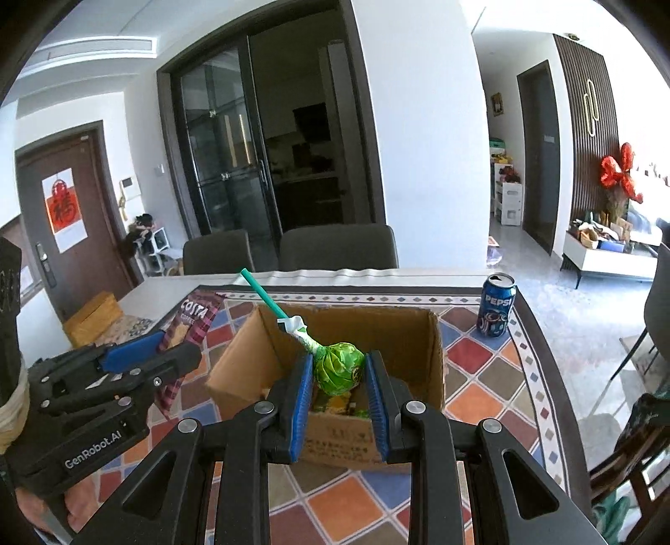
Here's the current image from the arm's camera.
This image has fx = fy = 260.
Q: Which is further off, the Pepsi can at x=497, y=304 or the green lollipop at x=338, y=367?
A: the Pepsi can
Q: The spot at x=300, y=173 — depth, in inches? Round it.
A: 132 in
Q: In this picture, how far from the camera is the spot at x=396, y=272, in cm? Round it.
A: 69 cm
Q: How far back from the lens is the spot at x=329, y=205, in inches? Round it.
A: 131 in
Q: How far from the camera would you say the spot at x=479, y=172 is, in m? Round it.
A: 1.10 m
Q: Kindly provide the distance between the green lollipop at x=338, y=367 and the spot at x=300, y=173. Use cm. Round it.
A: 367 cm
